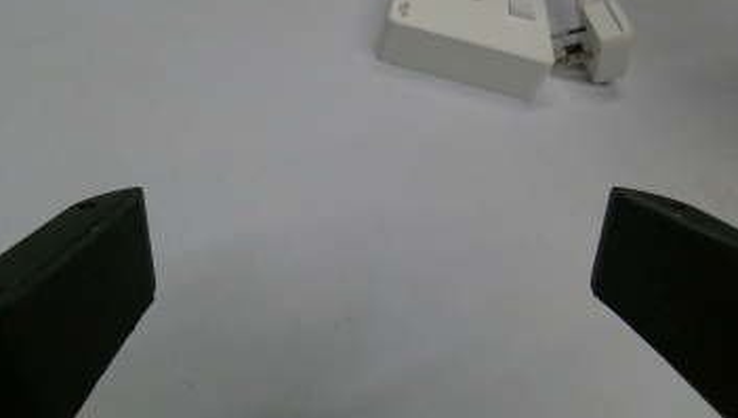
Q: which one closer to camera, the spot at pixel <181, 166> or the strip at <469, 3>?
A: the spot at pixel <181, 166>
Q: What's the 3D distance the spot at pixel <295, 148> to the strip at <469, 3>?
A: about 13.4 centimetres
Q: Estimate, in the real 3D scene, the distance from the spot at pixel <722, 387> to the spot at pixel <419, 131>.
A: about 15.7 centimetres
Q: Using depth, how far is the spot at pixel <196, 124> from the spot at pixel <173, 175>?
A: about 2.9 centimetres
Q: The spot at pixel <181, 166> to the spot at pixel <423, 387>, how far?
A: about 11.8 centimetres
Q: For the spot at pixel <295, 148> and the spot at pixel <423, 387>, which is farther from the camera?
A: the spot at pixel <295, 148>
